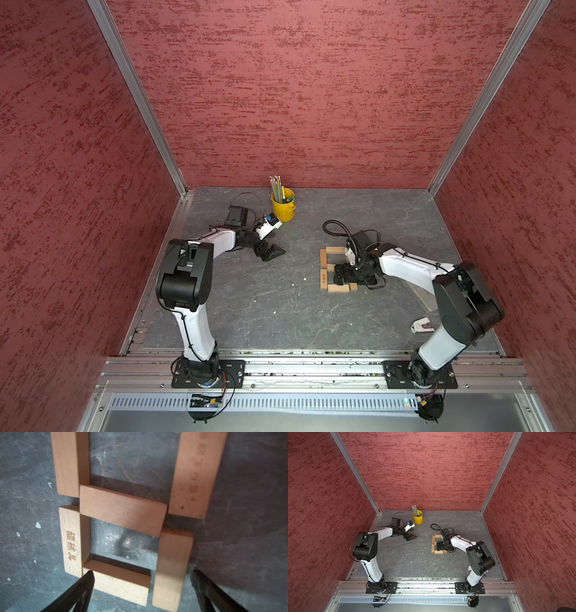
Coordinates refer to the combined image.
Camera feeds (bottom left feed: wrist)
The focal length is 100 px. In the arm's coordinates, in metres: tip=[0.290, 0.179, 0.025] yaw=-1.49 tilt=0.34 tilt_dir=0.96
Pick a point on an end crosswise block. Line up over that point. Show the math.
End crosswise block: at (120, 586)
Going straight down, the gripper lands at: (147, 566)
Error right in the picture ≈ -0.025 m
Error up in the picture ≈ -0.017 m
Picture right, in the arm's axes = (cos(yaw), sin(yaw)) = (cos(-1.49), sin(-1.49)) = (0.081, -0.997)
Picture up, in the arm's axes = (-sin(yaw), cos(yaw)) = (0.997, 0.081)
Move = error right × picture right + error up × picture up = -0.025 × (0.081, -0.997) + (-0.017) × (0.997, 0.081) = (-0.019, 0.024) m
Target = tip + move = (0.290, 0.179) + (-0.019, 0.024) = (0.271, 0.203) m
Distance to move = √((-0.019)² + 0.024²) = 0.031 m
Already lined up (within 0.02 m)? 0.031 ≥ 0.02, so no
